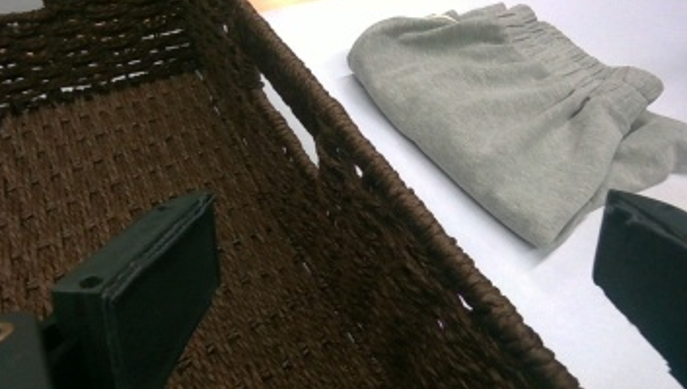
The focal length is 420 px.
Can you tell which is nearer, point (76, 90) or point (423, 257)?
point (423, 257)

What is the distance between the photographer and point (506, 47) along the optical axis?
36.0 centimetres

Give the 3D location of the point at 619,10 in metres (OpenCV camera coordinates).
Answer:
(0.326, -0.217, 0.469)

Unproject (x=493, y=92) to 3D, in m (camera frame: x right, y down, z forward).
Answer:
(0.119, -0.081, 0.325)

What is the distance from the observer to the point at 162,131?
0.308m

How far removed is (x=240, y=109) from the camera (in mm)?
274

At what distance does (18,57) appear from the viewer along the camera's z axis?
293mm

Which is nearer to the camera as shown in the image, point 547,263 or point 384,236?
point 384,236

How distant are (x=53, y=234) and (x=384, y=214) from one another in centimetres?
21.4

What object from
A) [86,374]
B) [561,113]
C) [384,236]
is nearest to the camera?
[86,374]

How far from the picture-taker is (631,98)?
11.90 inches

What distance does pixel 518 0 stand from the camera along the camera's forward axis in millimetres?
474

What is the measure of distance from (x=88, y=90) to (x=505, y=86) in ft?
1.065

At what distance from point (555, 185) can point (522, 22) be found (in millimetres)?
200

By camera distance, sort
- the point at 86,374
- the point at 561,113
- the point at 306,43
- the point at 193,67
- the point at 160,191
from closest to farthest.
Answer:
the point at 86,374 < the point at 160,191 < the point at 561,113 < the point at 193,67 < the point at 306,43

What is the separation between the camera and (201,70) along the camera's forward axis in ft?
1.136

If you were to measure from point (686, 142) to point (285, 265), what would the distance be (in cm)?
29.8

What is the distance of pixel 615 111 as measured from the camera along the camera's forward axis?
296mm

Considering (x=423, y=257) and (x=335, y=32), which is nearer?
(x=423, y=257)

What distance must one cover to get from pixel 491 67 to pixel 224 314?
0.927 ft

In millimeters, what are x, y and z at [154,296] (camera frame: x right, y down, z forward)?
(-31, 17, 71)

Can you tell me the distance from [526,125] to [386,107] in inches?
4.11

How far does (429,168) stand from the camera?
30.2 cm
